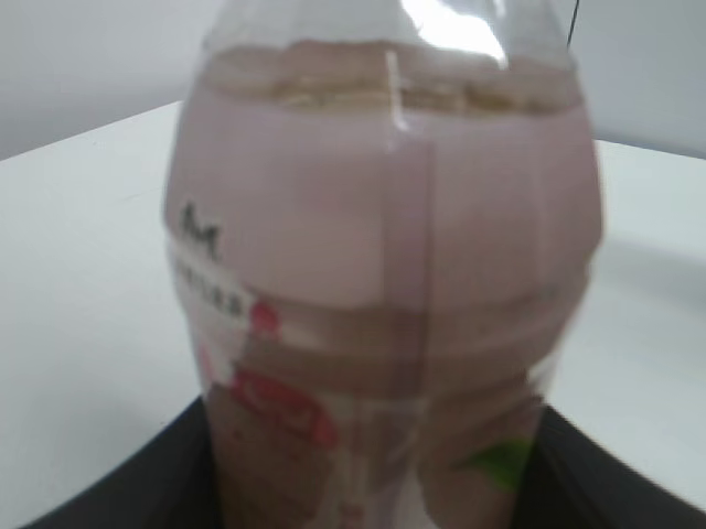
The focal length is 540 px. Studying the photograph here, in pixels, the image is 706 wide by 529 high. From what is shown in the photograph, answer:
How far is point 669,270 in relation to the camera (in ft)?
1.03

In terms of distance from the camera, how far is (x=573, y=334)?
0.27 metres

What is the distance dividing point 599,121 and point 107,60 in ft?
1.44

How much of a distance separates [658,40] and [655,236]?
0.17m

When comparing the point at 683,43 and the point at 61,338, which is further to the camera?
the point at 683,43

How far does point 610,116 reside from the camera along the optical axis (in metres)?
0.47

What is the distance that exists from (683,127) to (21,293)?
0.47 metres

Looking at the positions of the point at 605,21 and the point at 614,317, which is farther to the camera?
the point at 605,21

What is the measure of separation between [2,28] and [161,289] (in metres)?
0.29

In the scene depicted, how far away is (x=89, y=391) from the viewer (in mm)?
236

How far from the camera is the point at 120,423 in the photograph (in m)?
0.22

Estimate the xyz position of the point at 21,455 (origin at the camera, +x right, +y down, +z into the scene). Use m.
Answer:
(-0.129, 0.079, 0.210)

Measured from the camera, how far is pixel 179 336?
0.27 metres

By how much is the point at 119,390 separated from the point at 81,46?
360 millimetres

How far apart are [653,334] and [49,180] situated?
39.7cm

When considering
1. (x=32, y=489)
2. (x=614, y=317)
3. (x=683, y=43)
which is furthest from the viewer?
(x=683, y=43)

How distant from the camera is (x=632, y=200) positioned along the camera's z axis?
0.38m

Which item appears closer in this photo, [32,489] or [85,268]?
[32,489]

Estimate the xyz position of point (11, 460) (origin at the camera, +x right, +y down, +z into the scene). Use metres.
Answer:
(-0.131, 0.080, 0.208)

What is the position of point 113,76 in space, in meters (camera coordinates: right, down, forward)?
(-0.224, -0.159, 0.502)

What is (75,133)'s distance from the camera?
1.652 ft

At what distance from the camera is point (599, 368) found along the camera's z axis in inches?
10.00

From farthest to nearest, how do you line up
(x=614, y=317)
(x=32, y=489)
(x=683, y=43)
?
(x=683, y=43) → (x=614, y=317) → (x=32, y=489)
